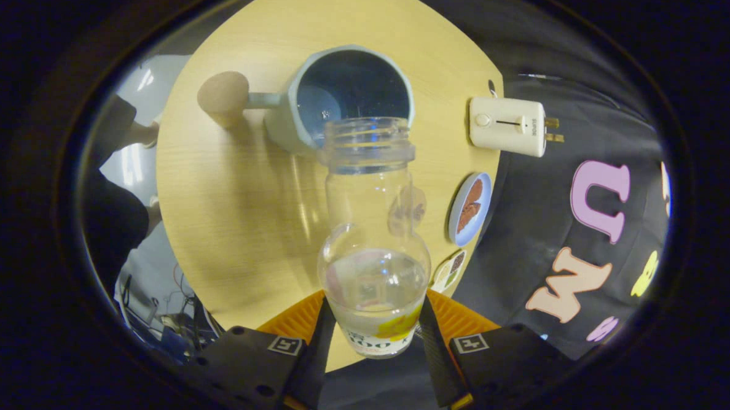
(1) How far is point (346, 109) from me, looking through this camera? Use cm. Reply in plain English.
Solution: Looks like 19.2 cm.
(2) Range to point (513, 240)? Use cm. Reply in plain English.
Solution: About 62.7 cm.
(3) What's nearer the camera in this picture, point (251, 121) or point (359, 357)? Reply in plain English.
Solution: Pretty sure it's point (251, 121).
(4) Checking: how far is point (303, 168) from my camera right now? Use cm. Reply in plain English.
Solution: Point (303, 168) sits about 21.2 cm away.
(5) If I'm looking through this camera, how far away is point (394, 318)? Use cm. Reply in plain English.
Solution: 9.1 cm.
(6) How far are point (394, 318) and point (303, 168) from each other? Use cm. Reply in plain English.
Solution: They're about 18.7 cm apart.
(7) the depth at point (375, 283)? Use cm. Reply in plain English.
Solution: 9.0 cm.
